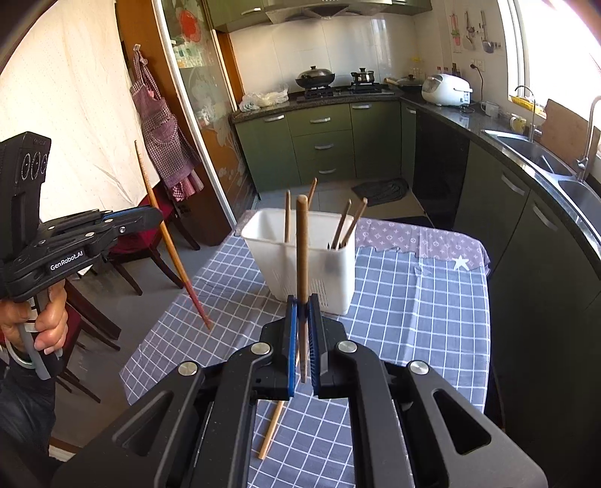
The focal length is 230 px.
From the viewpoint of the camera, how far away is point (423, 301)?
0.34 metres

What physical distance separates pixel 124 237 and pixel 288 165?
1386 mm

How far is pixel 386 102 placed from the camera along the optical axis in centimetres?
137.5

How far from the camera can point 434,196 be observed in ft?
4.13

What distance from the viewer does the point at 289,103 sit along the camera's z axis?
1540 mm

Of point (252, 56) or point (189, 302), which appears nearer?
point (189, 302)

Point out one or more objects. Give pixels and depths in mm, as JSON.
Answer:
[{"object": "tabletop", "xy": [412, 320], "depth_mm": 324}, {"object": "white plastic utensil holder", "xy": [329, 275], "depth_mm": 286}]

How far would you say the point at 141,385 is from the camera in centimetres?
30.7

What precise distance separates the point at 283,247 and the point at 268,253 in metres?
0.03

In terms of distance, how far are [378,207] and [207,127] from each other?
134.9 centimetres

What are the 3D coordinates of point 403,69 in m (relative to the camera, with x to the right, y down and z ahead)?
(0.991, -1.682, 1.523)

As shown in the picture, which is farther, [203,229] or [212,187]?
[203,229]

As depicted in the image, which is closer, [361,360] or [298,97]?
[361,360]

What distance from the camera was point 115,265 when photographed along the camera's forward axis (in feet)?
4.14

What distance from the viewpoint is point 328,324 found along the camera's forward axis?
0.10 meters

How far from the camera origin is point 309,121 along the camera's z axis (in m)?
1.54

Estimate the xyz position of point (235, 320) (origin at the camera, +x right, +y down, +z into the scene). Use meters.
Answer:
(-0.114, 0.132, 0.393)

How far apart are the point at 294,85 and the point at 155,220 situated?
7.080 feet
